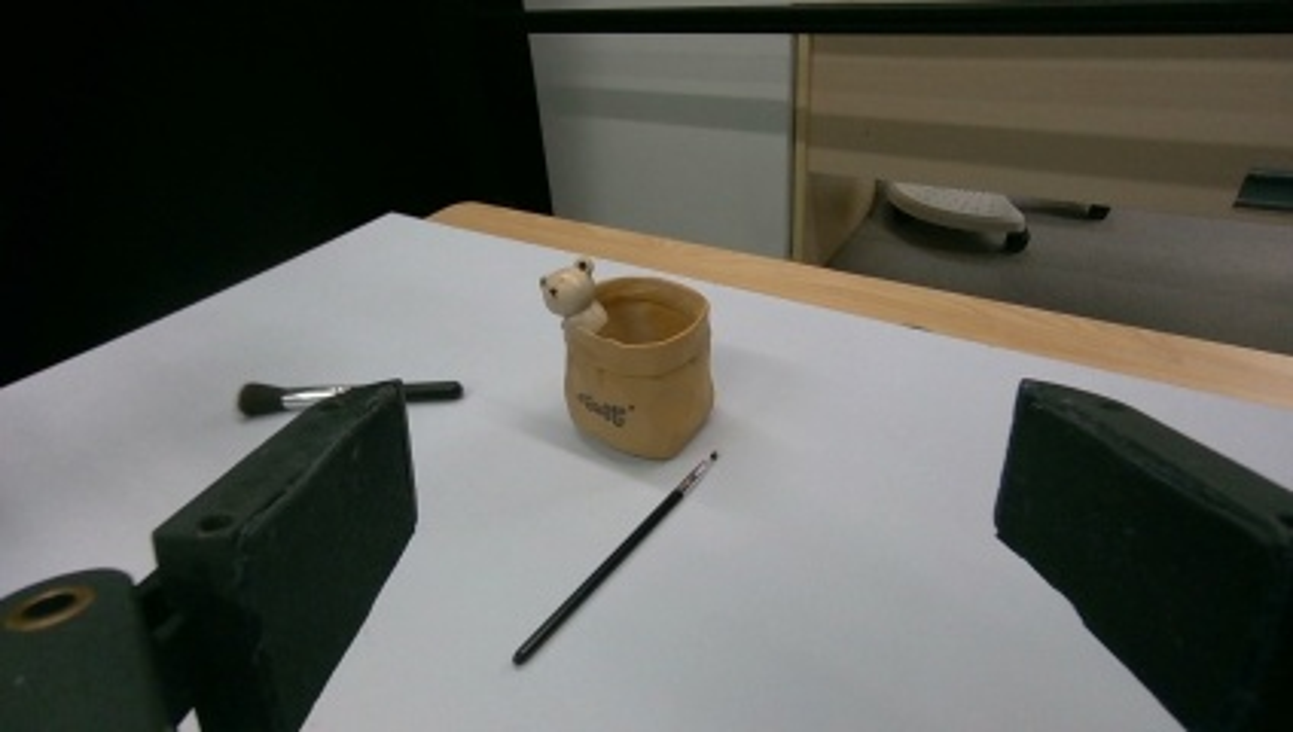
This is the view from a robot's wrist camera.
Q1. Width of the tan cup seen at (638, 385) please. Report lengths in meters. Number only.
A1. 0.074

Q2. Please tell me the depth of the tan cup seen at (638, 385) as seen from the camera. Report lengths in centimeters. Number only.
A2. 33.2

